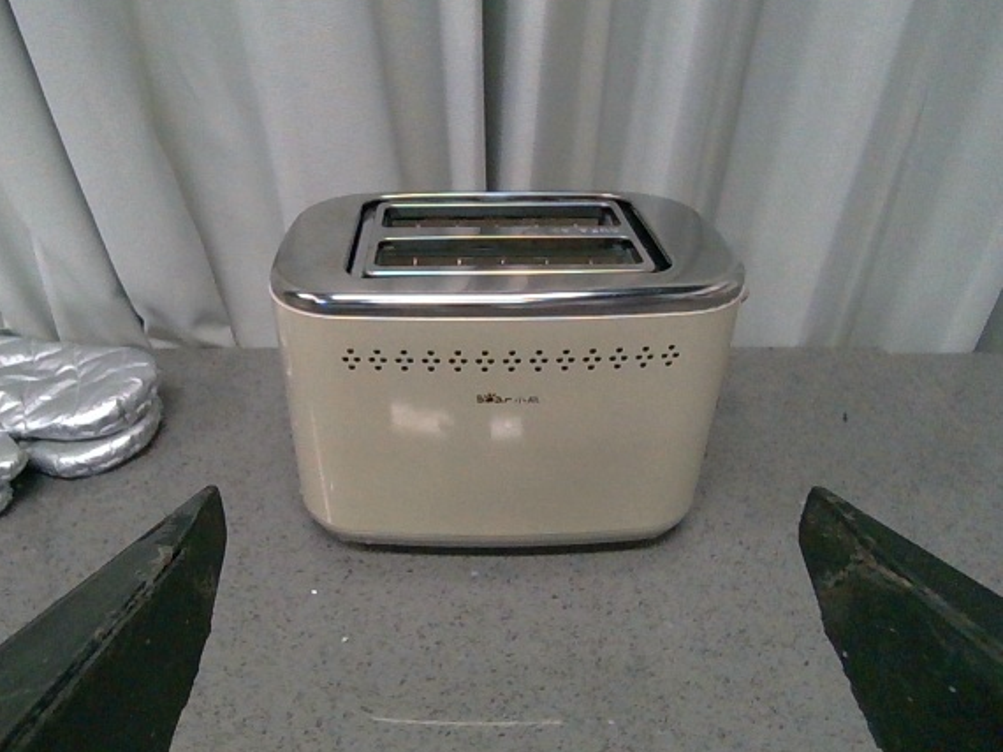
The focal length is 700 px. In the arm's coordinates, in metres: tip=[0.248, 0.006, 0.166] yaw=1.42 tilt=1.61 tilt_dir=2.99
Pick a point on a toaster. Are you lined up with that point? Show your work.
Toaster: at (509, 395)
Spot straight below the gripper: below the image
Offset right in the image ≈ 0.022 m
Offset up in the image ≈ 0.229 m
Image right, in the arm's axes = (cos(yaw), sin(yaw)) = (cos(1.42), sin(1.42)) = (0.150, 0.989)
Image up, in the arm's axes = (-sin(yaw), cos(yaw)) = (-0.989, 0.150)
Move = offset right * image right + offset up * image up = 0.022 * (0.150, 0.989) + 0.229 * (-0.989, 0.150) = (-0.223, 0.056) m
New position = tip + move = (0.248, 0.006) + (-0.223, 0.056) = (0.025, 0.062) m
Distance to move = sqrt((-0.223)^2 + 0.056^2) = 0.230 m
Lined up (within 0.02 m)? 0.230 >= 0.02, so no
